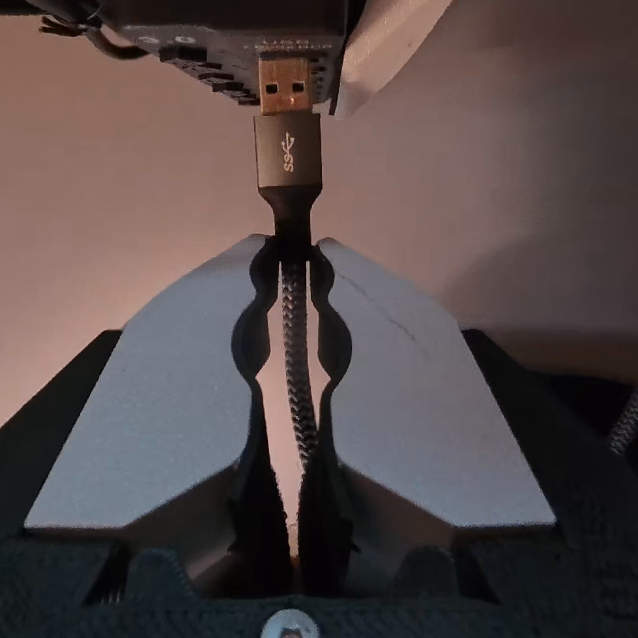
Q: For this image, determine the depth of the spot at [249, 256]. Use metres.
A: 0.12 m.
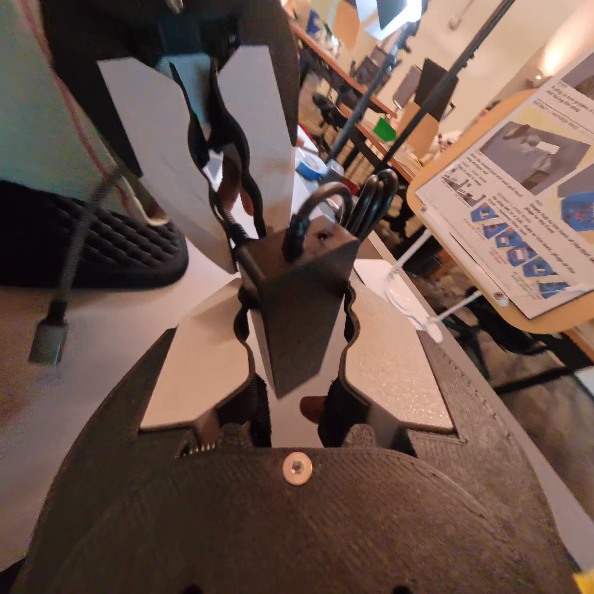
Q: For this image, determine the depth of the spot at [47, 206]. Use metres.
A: 0.24 m.
